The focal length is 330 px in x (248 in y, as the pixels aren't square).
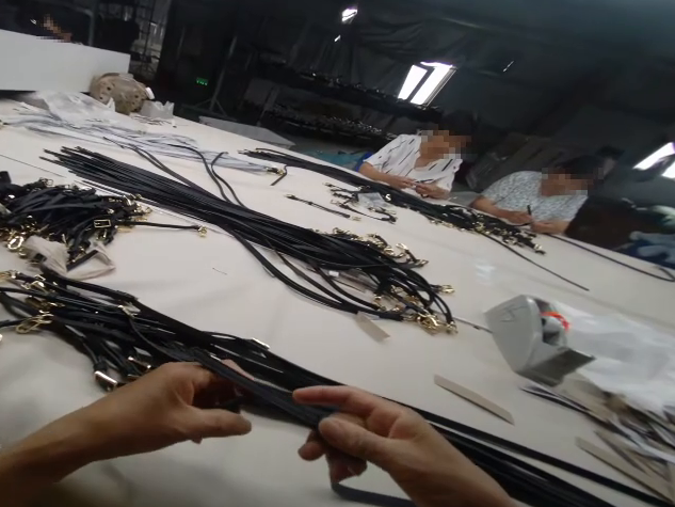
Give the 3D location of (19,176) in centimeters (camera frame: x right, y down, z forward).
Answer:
(-68.4, -22.9, 53.1)

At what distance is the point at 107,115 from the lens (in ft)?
3.866

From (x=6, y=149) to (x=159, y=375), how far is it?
36.80 inches

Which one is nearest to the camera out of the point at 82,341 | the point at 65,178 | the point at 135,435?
the point at 135,435

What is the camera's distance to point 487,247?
148.8cm

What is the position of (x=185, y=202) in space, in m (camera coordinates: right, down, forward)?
(-0.364, -0.171, 0.750)

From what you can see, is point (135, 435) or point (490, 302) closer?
point (135, 435)

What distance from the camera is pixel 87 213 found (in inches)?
19.94

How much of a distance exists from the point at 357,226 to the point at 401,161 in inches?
43.30

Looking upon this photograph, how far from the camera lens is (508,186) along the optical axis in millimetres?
2291

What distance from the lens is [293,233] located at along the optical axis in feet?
2.608

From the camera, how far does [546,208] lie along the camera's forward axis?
7.756 feet

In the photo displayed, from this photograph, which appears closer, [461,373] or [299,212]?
[461,373]

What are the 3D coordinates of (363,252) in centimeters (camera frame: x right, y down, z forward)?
(5.2, -0.3, 82.6)

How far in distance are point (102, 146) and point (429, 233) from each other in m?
1.206

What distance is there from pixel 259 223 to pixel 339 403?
1.851 ft

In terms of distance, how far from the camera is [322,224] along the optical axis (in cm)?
101.2

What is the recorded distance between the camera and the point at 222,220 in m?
0.746

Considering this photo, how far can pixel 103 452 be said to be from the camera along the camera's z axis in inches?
7.58

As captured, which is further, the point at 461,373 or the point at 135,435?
the point at 461,373

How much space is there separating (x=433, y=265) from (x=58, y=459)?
3.314ft

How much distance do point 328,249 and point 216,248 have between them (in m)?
0.261

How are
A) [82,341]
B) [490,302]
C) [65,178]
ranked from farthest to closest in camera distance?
[490,302] → [65,178] → [82,341]
